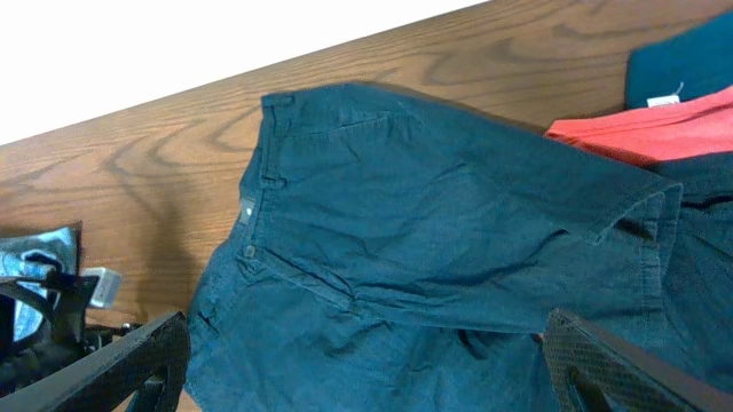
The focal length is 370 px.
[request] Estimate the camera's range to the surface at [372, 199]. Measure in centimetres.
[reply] about 47.0 centimetres
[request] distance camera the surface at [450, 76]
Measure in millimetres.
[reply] about 482 millimetres
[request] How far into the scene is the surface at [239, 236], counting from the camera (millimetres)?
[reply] about 512 millimetres
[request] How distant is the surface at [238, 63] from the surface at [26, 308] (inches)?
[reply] about 18.3 inches
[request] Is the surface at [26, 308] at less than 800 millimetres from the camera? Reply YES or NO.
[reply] YES
